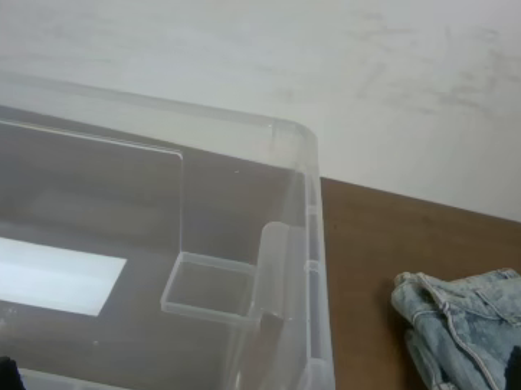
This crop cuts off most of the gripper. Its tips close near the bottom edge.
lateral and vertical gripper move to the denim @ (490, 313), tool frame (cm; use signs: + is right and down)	(19, 15)
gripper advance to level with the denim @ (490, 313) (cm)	22
